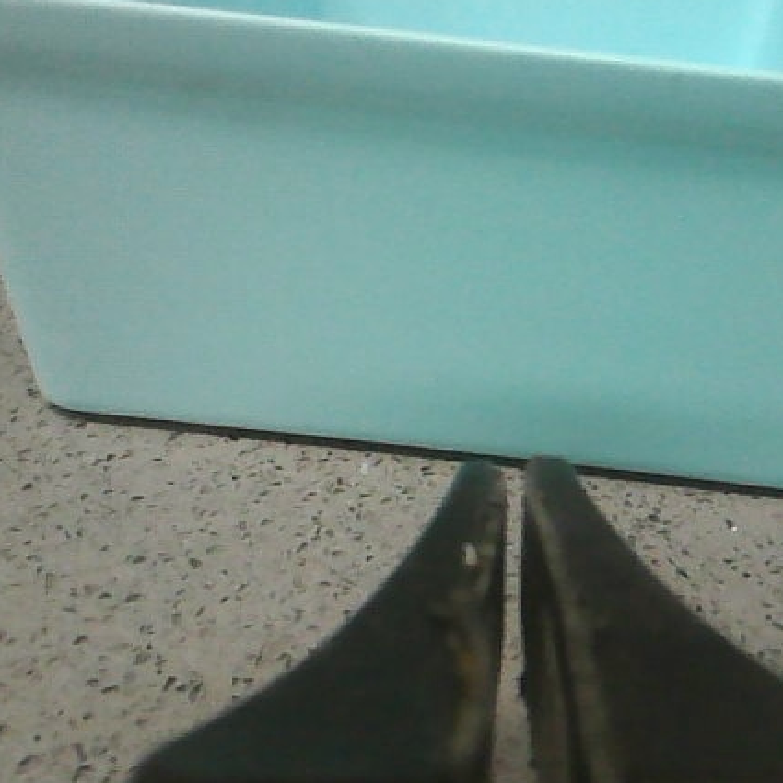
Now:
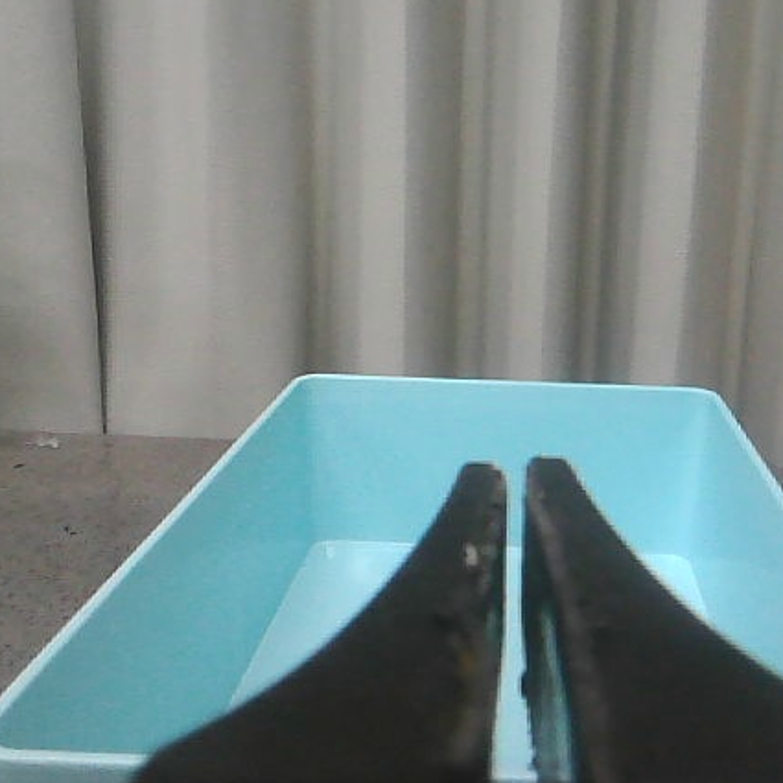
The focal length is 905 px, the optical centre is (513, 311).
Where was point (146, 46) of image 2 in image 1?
out of view
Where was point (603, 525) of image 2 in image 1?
on the gripper
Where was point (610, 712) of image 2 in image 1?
on the gripper
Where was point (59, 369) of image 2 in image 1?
out of view
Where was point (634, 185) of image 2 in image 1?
out of view
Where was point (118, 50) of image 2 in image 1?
out of view
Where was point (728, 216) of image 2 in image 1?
out of view
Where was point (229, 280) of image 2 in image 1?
out of view
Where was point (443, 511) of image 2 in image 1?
on the gripper
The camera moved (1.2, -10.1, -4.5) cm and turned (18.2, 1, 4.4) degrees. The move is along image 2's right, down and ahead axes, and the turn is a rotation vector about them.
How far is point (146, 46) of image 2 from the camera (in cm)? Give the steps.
In image 1: out of view, so can't triangulate
Depth by eye ≈ 64.2 cm
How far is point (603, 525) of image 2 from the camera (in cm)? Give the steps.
In image 1: it moves with the camera, so can't triangulate
Depth by eye ≈ 9.3 cm
